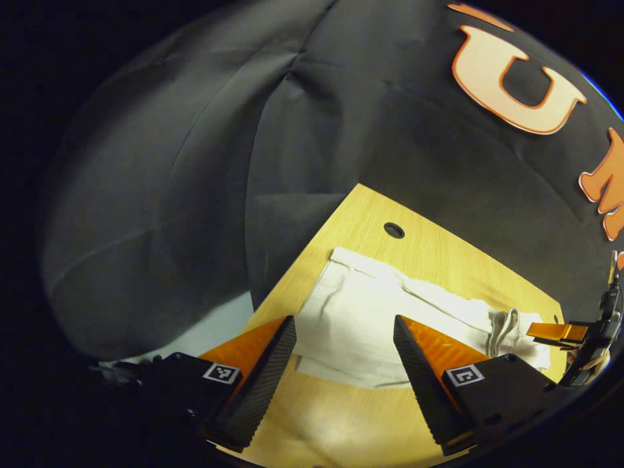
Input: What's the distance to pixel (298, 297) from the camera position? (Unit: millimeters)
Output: about 241 mm
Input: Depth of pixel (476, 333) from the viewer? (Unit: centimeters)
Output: about 21.0 cm
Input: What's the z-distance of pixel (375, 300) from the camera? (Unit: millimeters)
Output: about 248 mm
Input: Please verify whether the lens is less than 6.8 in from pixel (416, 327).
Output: yes
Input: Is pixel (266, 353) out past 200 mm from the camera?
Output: no
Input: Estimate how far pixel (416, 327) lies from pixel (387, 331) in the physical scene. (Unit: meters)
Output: about 0.129 m
